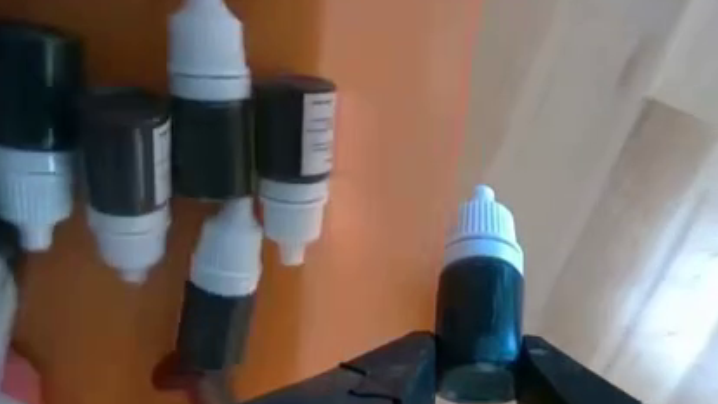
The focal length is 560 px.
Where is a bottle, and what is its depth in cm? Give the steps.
Position in the image: (295, 97)
Endpoints: (257, 170), (330, 170)
Apparent size = 330 - 257 = 73 px
Physical size ≈ 1.7 cm
Depth = focal length · physical size / apparent size = 560 · 1.7 / 73 = 13.0 cm
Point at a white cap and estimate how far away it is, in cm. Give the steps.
Position in the image: (226, 271)
Endpoints: (198, 247), (261, 247)
Apparent size = 261 - 198 = 63 px
Physical size ≈ 1.5 cm
Depth = focal length · physical size / apparent size = 560 · 1.5 / 63 = 13.3 cm
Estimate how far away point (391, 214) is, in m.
0.165
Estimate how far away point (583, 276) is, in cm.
20.2
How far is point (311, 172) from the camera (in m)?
0.133
